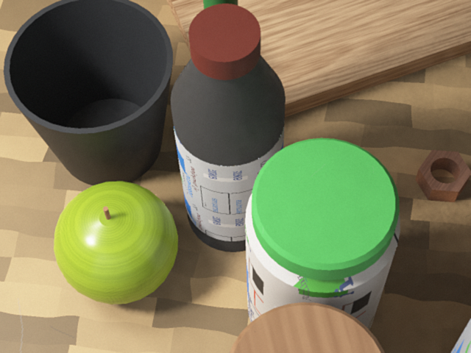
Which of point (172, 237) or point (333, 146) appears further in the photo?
point (172, 237)

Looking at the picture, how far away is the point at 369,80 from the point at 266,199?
0.197 meters

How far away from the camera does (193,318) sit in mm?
504

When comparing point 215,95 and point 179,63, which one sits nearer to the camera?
point 215,95

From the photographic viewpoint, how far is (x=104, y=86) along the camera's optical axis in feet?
1.832

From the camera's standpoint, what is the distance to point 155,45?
19.95 inches

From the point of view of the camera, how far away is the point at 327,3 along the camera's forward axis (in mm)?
586

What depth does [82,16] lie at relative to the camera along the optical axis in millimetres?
514

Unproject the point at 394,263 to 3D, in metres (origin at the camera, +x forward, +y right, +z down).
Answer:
(0.517, 0.087, 0.048)

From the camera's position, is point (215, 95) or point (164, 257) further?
point (164, 257)

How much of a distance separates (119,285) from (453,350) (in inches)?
6.53

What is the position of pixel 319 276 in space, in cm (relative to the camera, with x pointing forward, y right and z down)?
(38.5, 3.4, 4.1)

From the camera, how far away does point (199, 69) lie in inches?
15.54

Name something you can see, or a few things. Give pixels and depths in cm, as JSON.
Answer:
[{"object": "cup", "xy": [93, 85], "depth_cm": 55.6}, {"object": "bottle", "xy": [225, 122], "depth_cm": 41.1}]

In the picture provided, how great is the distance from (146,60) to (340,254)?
0.198 meters

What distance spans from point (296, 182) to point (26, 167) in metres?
0.215

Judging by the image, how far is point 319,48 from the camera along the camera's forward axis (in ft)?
1.869

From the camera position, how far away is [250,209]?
0.410 metres
